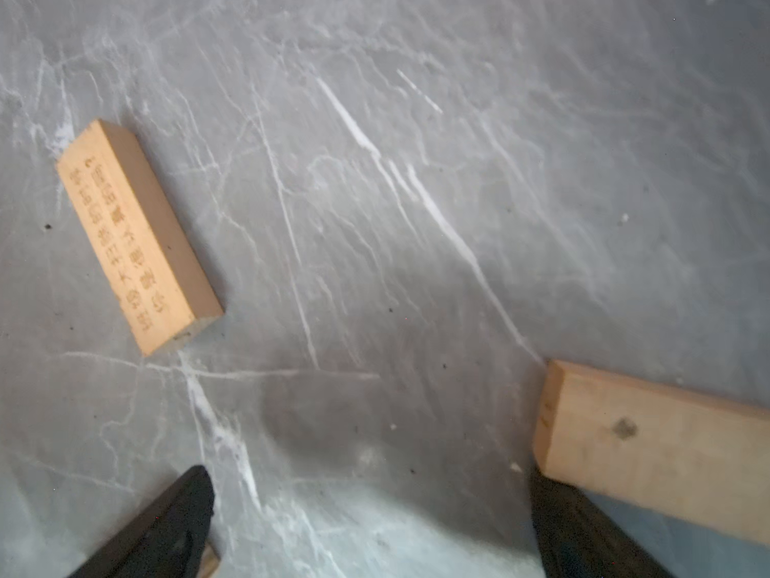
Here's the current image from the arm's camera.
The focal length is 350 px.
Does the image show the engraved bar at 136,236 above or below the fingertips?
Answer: Above.
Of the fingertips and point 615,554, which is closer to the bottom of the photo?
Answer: Point 615,554.
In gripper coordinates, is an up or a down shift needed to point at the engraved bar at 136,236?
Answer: Up.
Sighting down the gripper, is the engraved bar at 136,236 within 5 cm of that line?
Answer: No.
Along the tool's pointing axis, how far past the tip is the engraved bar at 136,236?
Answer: Approx. 4.9 cm.
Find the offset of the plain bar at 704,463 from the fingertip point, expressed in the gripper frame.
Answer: Right: 7.7 cm, up: 1.9 cm and back: 1.0 cm.
